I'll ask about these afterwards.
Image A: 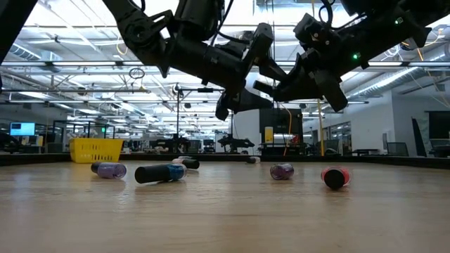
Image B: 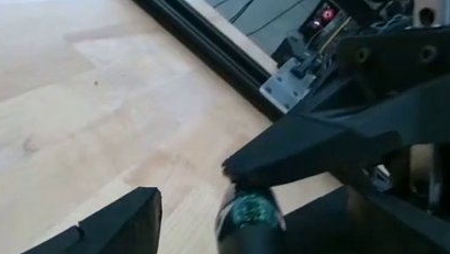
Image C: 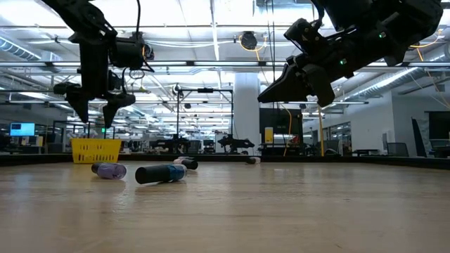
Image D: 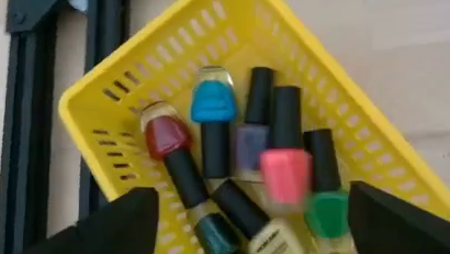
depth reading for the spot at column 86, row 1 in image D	22.0 centimeters.
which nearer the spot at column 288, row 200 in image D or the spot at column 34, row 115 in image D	The spot at column 288, row 200 in image D.
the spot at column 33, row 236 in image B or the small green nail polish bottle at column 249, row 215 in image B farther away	The spot at column 33, row 236 in image B.
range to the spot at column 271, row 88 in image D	19.3 centimeters.
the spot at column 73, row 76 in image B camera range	30.0 centimeters.
